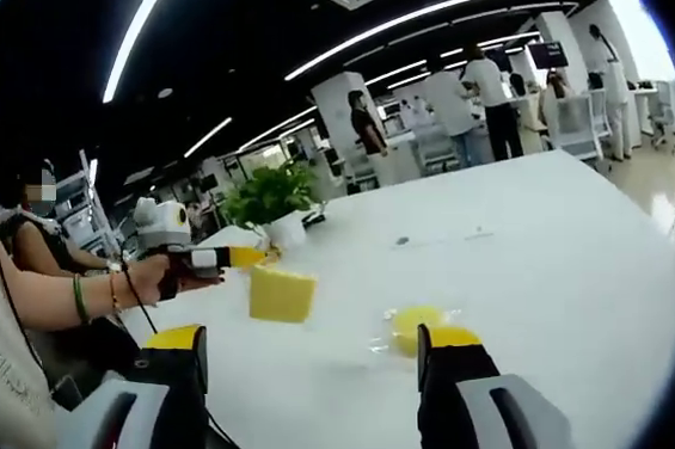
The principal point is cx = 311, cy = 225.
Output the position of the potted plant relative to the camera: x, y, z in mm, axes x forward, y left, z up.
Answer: [819, 139, 57]
